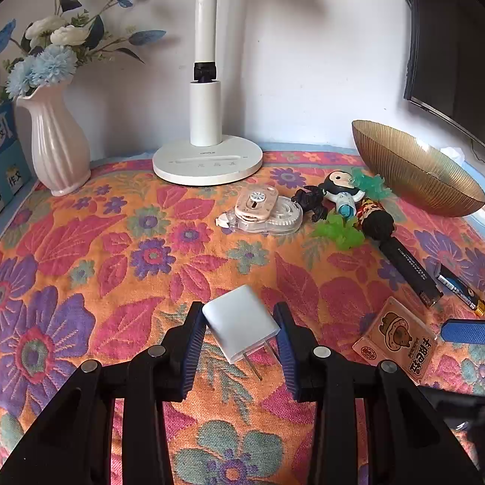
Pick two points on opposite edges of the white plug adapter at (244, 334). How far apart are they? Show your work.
Real size ≈ 2.7 cm
Edge pixels: (220, 348), (273, 318)
Size in the image = √((273 - 220)² + (348 - 318)²) = 61 px
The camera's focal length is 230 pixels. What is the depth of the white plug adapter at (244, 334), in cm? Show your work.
Distance = focal length · real size / size in the image = 230 · 2.7 / 61 = 10.2 cm
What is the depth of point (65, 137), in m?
0.21
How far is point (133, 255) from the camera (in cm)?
18.1
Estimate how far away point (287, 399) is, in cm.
10.7
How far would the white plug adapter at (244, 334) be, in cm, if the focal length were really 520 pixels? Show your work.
Distance = focal length · real size / size in the image = 520 · 2.7 / 61 = 23.0 cm
